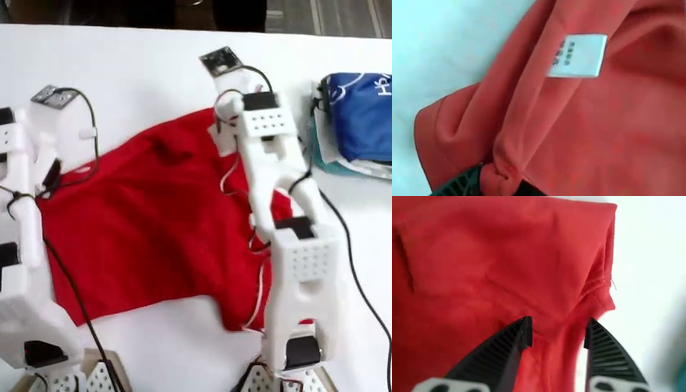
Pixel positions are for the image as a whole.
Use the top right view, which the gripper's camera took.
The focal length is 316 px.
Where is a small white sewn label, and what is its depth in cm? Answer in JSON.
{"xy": [577, 56], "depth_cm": 12.6}
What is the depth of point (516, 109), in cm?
12.6
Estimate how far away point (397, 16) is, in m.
0.135
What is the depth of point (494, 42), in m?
0.142
